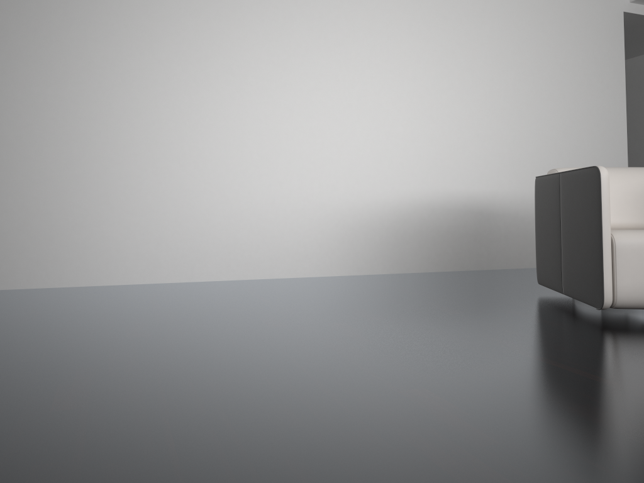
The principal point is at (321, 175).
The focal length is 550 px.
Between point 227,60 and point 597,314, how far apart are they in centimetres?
263

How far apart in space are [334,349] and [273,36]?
2531 mm

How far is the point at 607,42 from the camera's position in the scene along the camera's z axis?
4.91 meters

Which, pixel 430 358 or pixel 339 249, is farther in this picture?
pixel 339 249

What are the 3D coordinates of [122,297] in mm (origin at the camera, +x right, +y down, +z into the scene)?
(-1043, 643, 2902)

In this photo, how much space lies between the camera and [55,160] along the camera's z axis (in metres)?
3.30

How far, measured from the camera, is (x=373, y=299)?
288 centimetres

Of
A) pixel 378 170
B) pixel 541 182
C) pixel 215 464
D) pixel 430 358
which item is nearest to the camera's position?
pixel 215 464

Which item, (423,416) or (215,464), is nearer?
(215,464)

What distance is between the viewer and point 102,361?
5.53 feet

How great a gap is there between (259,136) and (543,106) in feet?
8.03

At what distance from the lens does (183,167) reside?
140 inches

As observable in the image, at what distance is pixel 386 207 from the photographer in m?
4.05

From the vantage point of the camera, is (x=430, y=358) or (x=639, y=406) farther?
(x=430, y=358)

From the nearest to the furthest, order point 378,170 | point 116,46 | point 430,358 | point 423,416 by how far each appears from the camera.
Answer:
1. point 423,416
2. point 430,358
3. point 116,46
4. point 378,170

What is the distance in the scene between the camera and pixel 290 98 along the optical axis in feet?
12.6

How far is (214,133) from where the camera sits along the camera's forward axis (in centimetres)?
364

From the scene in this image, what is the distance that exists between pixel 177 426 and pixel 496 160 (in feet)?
12.2

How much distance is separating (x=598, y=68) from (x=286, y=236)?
125 inches

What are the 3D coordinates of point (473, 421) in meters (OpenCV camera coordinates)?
(0.34, 0.55, 1.23)

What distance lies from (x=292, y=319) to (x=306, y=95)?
1.93 meters

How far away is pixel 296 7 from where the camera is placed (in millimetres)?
3891

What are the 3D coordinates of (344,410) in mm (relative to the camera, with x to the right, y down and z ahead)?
(53, 548, 1288)
